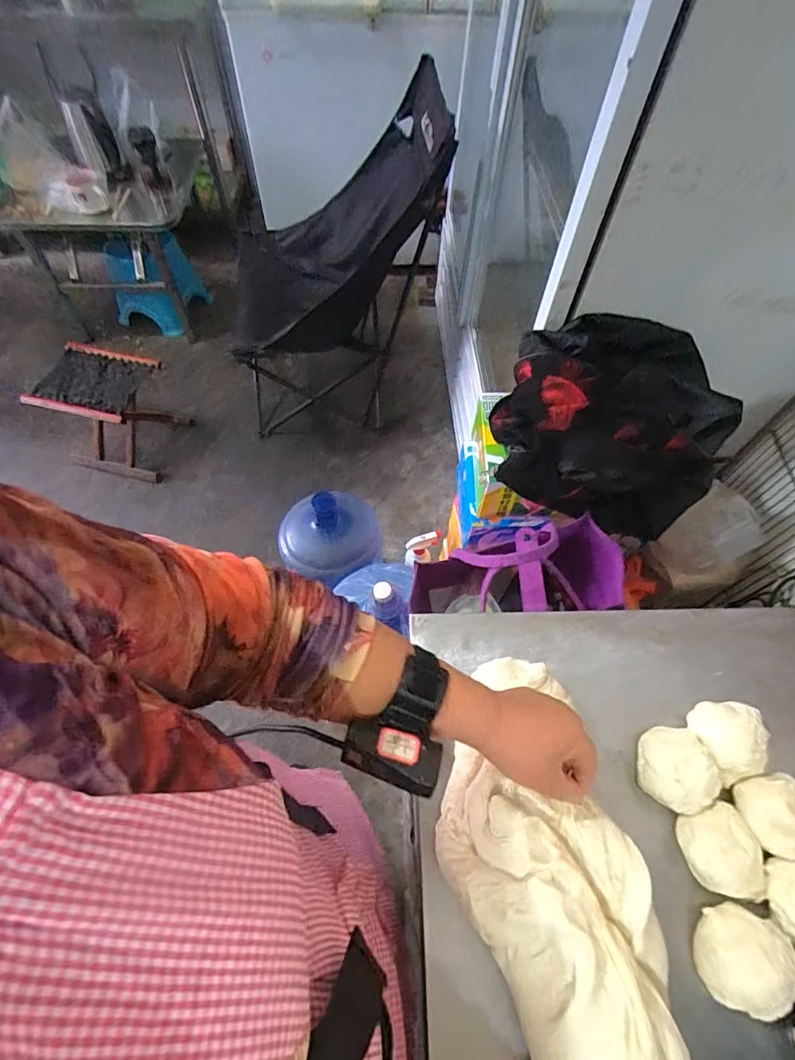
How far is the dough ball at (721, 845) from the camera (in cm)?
41.7
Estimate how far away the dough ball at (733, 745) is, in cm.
46.4
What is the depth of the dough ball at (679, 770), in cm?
44.6
